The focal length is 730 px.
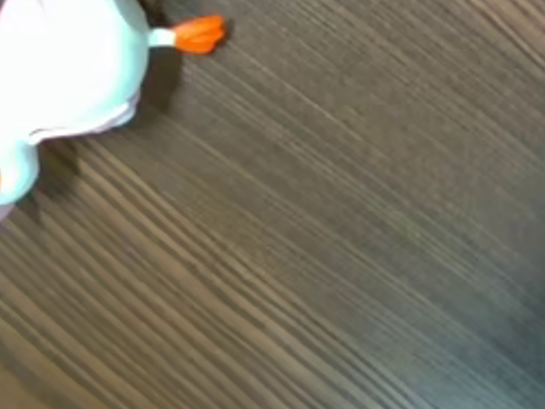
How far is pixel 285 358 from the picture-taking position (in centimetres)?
30.3

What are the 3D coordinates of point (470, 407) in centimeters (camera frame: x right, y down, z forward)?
(8.1, 8.4, 30.1)

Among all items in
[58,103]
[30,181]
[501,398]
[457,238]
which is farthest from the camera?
[501,398]

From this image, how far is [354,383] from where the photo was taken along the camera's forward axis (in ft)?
0.993

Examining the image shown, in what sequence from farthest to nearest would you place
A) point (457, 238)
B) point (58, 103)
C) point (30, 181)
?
1. point (457, 238)
2. point (30, 181)
3. point (58, 103)

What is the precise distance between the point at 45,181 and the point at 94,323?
0.067 m

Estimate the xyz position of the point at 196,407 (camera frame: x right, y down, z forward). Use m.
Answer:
(-0.034, 0.091, 0.318)

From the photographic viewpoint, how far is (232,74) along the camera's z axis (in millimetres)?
262

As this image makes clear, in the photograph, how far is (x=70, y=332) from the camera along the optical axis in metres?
0.311

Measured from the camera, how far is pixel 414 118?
26.1 cm

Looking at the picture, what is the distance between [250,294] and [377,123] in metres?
0.085

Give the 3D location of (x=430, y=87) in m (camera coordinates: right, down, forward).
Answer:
(0.053, -0.039, 0.256)

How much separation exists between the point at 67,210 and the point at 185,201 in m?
0.050

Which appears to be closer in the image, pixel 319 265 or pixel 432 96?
pixel 432 96

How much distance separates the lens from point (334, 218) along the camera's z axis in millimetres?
278

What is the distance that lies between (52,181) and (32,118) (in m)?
0.056

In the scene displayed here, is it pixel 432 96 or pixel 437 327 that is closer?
pixel 432 96

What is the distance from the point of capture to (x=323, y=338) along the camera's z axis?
0.297 m

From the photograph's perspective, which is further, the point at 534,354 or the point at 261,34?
the point at 534,354

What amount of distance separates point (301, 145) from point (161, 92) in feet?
0.180

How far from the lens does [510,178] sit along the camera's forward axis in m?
0.265

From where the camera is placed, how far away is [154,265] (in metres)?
0.294

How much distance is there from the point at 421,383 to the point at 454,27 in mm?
141
